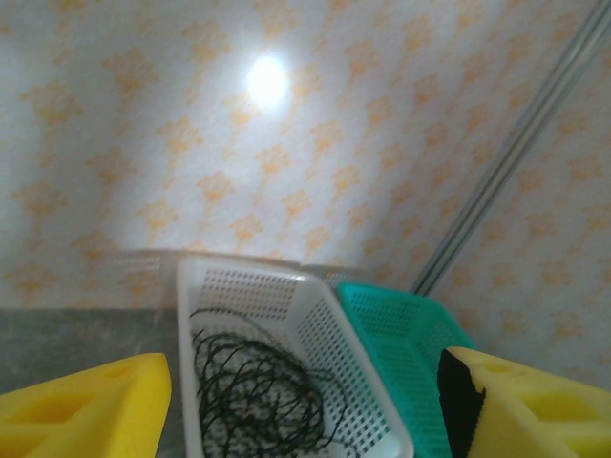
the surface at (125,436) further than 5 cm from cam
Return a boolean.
True
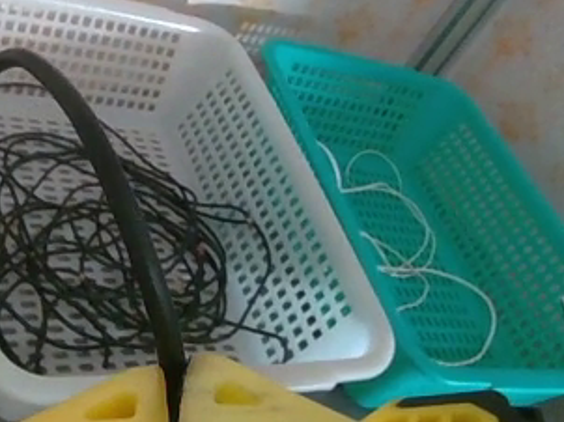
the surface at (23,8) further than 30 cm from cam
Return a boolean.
True
